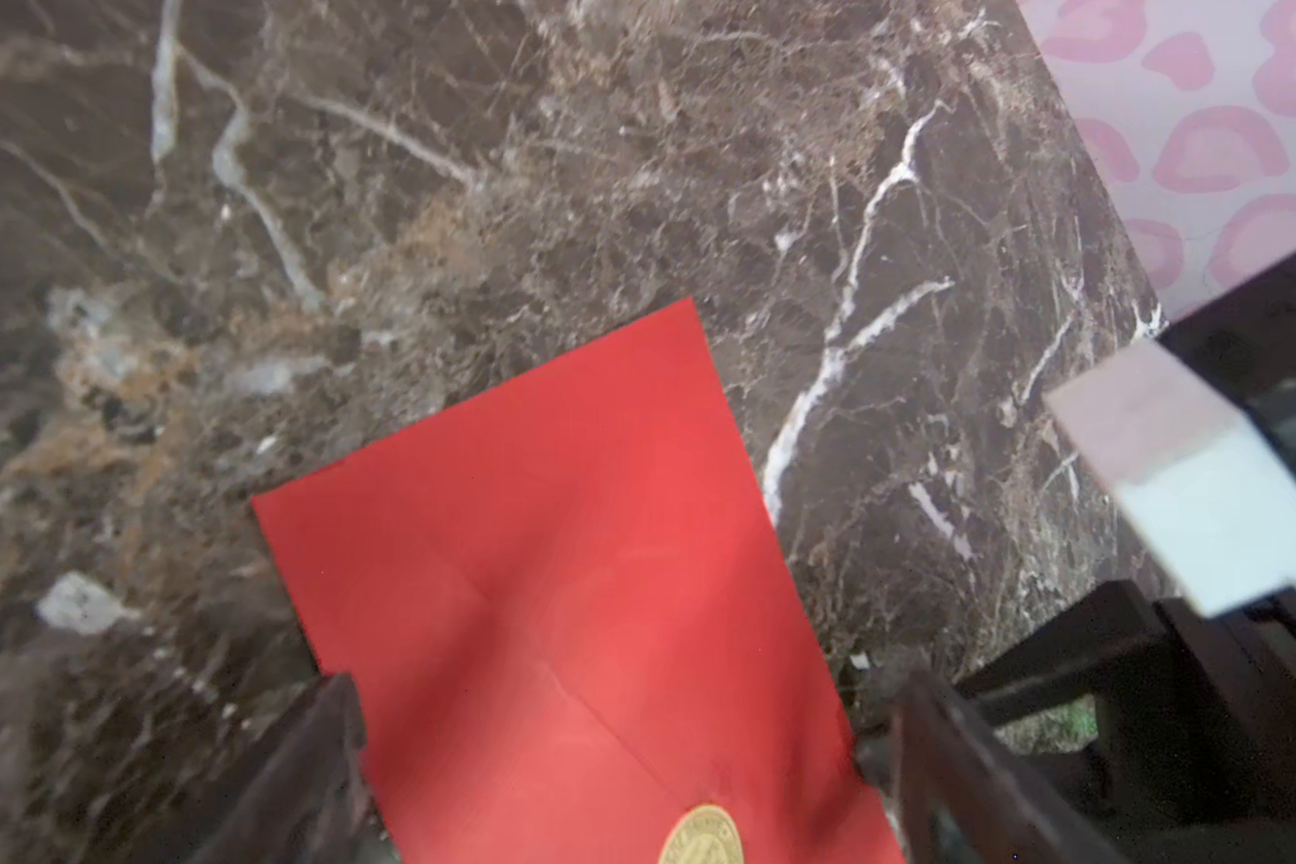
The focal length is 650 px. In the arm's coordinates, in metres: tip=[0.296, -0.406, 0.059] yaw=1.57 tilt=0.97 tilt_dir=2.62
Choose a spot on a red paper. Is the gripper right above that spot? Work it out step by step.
Red paper: at (534, 571)
Spot straight below the gripper: (495, 672)
Offset right in the picture ≈ 0.007 m
Offset up in the picture ≈ 0.017 m
Picture right, in the arm's axes = (cos(yaw), sin(yaw)) = (cos(1.57), sin(1.57)) = (0.001, 1.000)
Picture up, in the arm's axes = (-sin(yaw), cos(yaw)) = (-1.000, 0.001)
Move = offset right × picture right + offset up × picture up = 0.007 × (0.001, 1.000) + 0.017 × (-1.000, 0.001) = (-0.017, 0.007) m
New position = tip + move = (0.296, -0.406) + (-0.017, 0.007) = (0.279, -0.399) m
Length of the move = √((-0.017)² + 0.007²) = 0.018 m
Lined up (within 0.02 m)? 0.018 < 0.02, so yes
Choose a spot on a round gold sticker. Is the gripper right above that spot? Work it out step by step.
Round gold sticker: at (702, 859)
Spot straight below the gripper: (495, 672)
Offset right in the picture ≈ 0.053 m
Offset up in the picture ≈ -0.040 m
Picture right, in the arm's axes = (cos(yaw), sin(yaw)) = (cos(1.57), sin(1.57)) = (0.001, 1.000)
Picture up, in the arm's axes = (-sin(yaw), cos(yaw)) = (-1.000, 0.001)
Move = offset right × picture right + offset up × picture up = 0.053 × (0.001, 1.000) + (-0.040) × (-1.000, 0.001) = (0.040, 0.053) m
New position = tip + move = (0.296, -0.406) + (0.040, 0.053) = (0.336, -0.353) m
Length of the move = √(0.040² + 0.053²) = 0.066 m
Lined up (within 0.02 m)? 0.066 ≥ 0.02, so no
